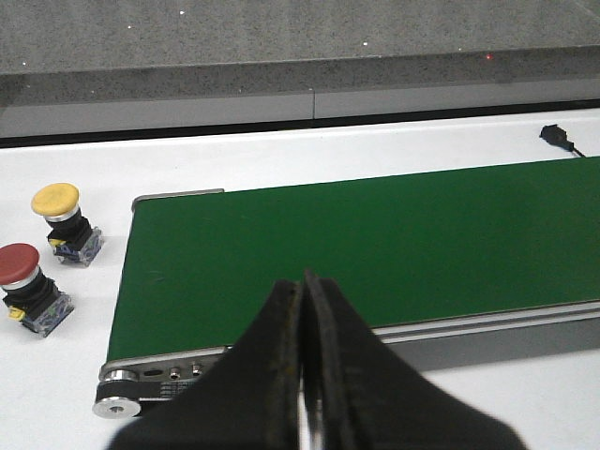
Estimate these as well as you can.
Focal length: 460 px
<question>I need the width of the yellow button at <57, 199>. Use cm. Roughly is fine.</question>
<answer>4 centimeters</answer>
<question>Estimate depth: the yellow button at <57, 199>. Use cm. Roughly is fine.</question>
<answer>39 centimeters</answer>
